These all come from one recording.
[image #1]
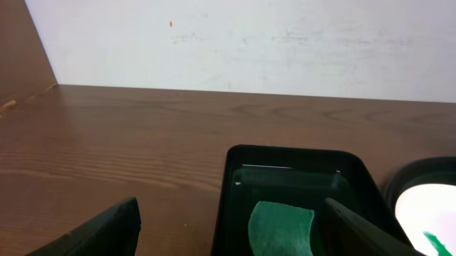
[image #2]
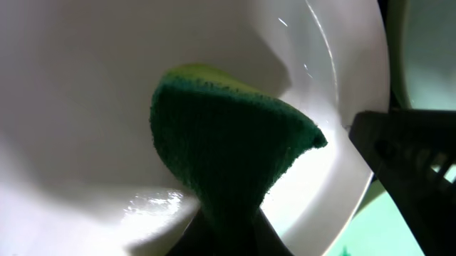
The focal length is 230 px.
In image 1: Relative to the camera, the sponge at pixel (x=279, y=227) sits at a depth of 231 mm.
